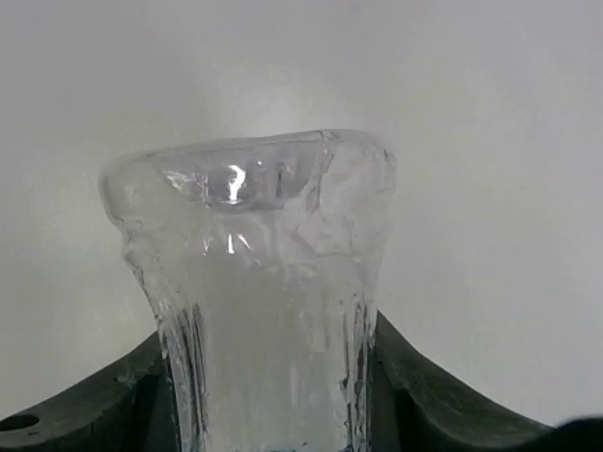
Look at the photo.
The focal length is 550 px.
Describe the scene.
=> A clear, shiny object with a wide, uneven end and streaked sides rises from the bottom of the view between dark gripper fingers. Behind it is a plain, light grey surface with soft reflections. Nothing else stands out apart from a blurry black shape in the bottom right corner.
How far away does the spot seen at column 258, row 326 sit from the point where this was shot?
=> roughly 14.9 centimetres
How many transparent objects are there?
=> Just one.
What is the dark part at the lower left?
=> It appears to be one of the gripper's fingers.
